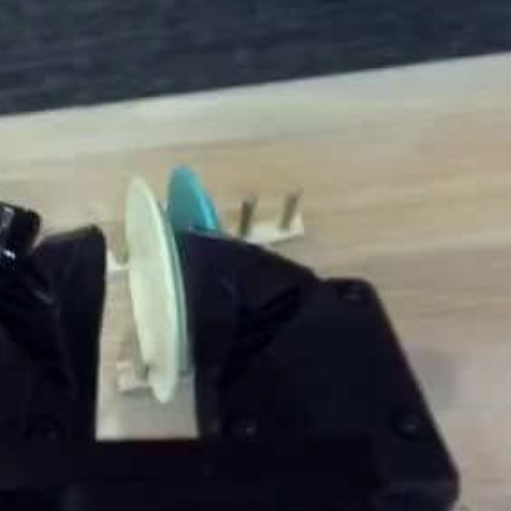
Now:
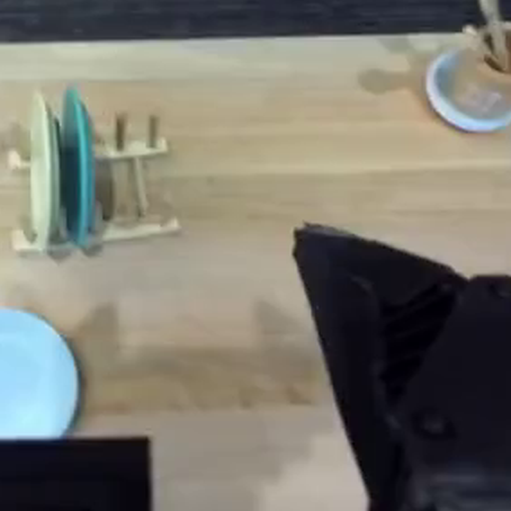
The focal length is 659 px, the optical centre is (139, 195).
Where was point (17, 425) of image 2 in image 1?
out of view
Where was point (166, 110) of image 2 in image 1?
[296, 179]
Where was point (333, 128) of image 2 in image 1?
out of view
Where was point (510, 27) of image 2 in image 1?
out of view
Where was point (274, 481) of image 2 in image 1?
out of view
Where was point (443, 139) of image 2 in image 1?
out of view
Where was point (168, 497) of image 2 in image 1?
out of view
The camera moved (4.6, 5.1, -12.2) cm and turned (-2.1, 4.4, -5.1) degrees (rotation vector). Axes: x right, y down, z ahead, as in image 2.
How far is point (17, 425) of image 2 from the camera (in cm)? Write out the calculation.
In image 1: out of view, so can't triangulate
Depth by eye ≈ 45.9 cm
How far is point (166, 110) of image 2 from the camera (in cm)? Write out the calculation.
In image 1: (296, 179)
Lens distortion: small
With the camera's turn undone = (296, 179) rotated by (2.1, -4.4, 5.1) degrees = (245, 167)
Parallax in x = 245 - 166 = 79 px
Pixels from centre = 245 - 139 = 106 px
Depth = (focal length × move right - pixels from centre × move ahead) / parallax = (659 × 4.6 - 106 × (-12.2)) / 79 = (3031.4 - (-1293.2)) / 79 = 4324.6 / 79 = 54.7 cm
